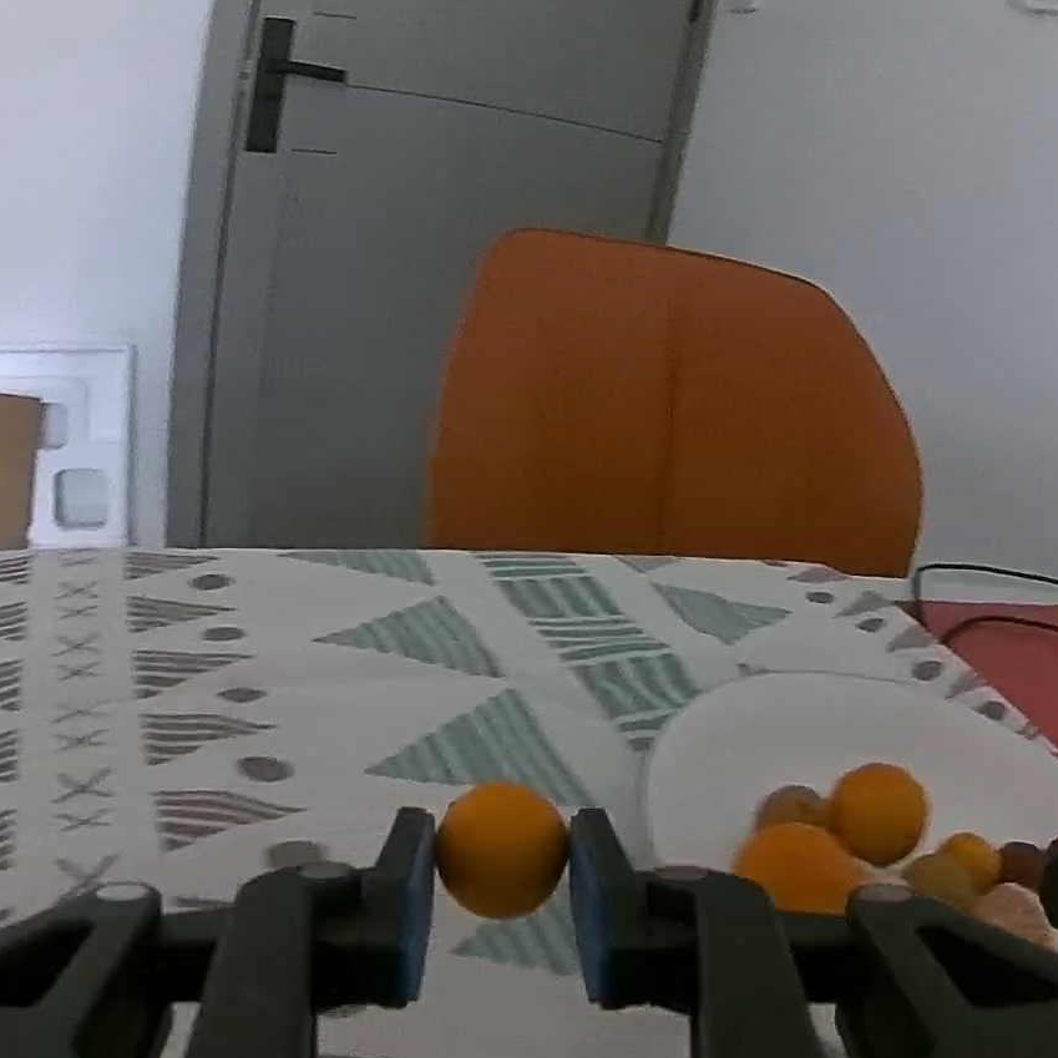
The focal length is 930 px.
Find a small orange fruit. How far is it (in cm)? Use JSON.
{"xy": [499, 850], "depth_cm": 14.0}
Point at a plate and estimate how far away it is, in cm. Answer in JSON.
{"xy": [762, 733], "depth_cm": 33.2}
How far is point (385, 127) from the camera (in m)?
1.413
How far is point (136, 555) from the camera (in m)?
0.426
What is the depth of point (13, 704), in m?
0.311
